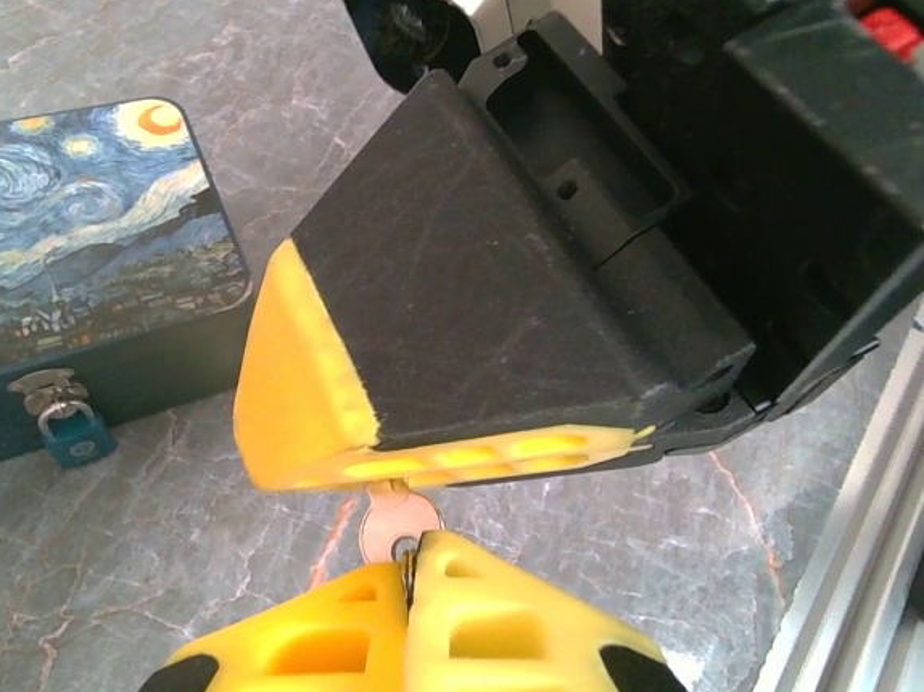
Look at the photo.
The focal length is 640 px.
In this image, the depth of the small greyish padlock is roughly 26.9 cm.
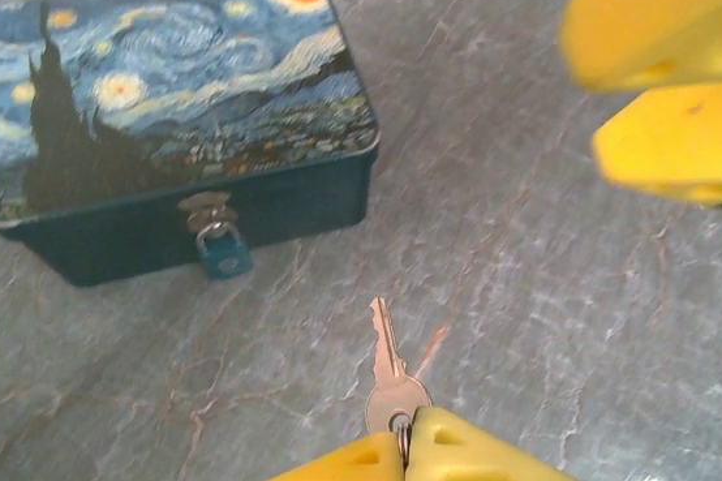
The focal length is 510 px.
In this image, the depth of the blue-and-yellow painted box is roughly 23.6 cm.
